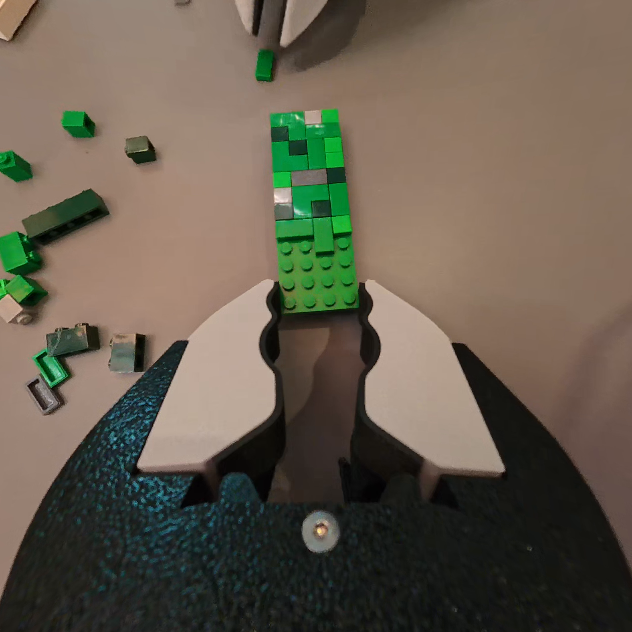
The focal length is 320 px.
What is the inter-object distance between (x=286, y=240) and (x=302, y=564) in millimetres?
114

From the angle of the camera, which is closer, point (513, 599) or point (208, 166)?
point (513, 599)

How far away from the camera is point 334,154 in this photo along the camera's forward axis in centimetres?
14.4

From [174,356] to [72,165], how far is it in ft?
0.430

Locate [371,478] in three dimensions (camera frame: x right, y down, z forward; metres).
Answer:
(0.023, 0.067, 0.136)

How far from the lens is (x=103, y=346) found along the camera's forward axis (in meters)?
0.141

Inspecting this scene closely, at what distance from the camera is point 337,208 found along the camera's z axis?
0.452 ft

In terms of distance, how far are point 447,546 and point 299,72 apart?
20.1cm

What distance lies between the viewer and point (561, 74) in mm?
169

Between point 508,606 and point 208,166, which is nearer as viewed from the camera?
point 508,606

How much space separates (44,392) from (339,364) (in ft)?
0.407

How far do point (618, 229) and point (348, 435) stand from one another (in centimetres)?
16.4

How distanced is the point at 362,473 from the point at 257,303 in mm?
84

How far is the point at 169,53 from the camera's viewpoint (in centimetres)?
16.4

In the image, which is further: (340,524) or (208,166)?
(208,166)

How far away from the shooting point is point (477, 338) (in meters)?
0.146

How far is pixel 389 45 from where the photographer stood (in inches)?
6.65

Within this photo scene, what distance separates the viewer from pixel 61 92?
0.520 ft

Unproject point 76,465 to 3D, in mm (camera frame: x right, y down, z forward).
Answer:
(-46, 28, 63)

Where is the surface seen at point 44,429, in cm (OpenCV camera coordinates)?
(-11.2, 4.6, 13.5)

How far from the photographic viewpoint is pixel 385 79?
16.6 cm
